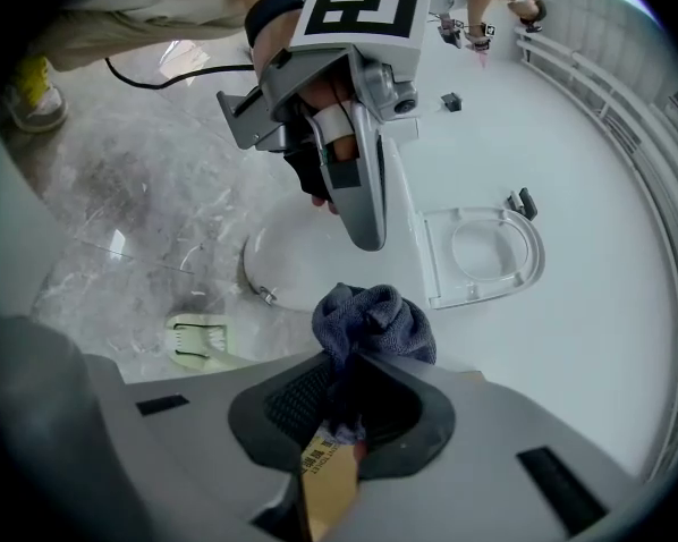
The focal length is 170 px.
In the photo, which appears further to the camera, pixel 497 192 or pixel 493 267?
pixel 497 192

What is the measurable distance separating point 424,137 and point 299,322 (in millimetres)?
1480

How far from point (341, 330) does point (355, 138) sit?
0.118m

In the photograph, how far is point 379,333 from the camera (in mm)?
106

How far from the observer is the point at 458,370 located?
26.06 inches

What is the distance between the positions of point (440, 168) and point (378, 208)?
118.9cm

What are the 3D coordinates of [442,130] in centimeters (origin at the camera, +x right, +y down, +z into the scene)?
(77.3, -105.5, 93.5)

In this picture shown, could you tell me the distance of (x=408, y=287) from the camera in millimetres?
235

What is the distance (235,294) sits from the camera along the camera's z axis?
0.396 metres

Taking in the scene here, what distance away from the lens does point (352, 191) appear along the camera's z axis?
0.336 feet

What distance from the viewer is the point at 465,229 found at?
561 mm

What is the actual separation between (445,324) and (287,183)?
0.962 metres

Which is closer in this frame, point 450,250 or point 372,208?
point 372,208

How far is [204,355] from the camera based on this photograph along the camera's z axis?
249 millimetres

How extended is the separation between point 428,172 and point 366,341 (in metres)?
1.218

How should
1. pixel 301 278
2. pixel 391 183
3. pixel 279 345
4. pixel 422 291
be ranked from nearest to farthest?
pixel 391 183, pixel 422 291, pixel 301 278, pixel 279 345

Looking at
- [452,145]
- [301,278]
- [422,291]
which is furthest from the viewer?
[452,145]

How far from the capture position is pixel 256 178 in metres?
0.488

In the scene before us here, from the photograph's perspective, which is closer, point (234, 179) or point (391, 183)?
point (391, 183)

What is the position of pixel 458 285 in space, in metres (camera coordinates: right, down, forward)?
(0.411, 0.052, 0.514)

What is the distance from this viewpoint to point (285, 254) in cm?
32.1

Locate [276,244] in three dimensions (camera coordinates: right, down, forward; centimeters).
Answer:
(-12.5, -5.2, 32.7)

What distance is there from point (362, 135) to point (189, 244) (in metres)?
0.408
